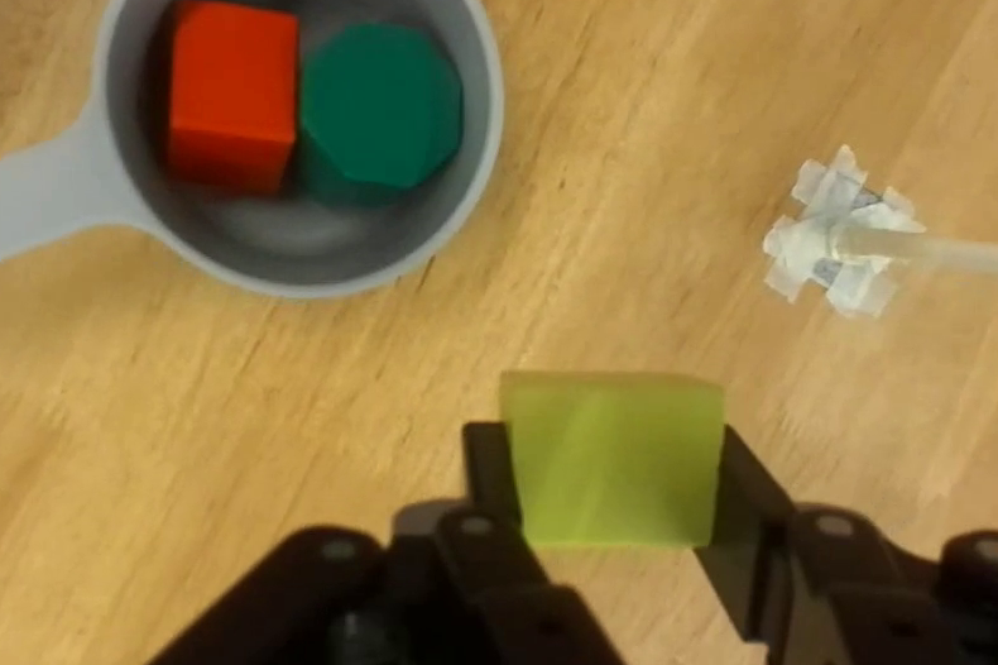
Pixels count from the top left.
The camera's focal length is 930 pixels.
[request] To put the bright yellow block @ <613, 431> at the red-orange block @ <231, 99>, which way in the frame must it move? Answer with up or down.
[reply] Up.
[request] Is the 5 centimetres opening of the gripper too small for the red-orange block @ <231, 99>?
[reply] No.
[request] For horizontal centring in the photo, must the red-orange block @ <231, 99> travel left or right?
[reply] Right.
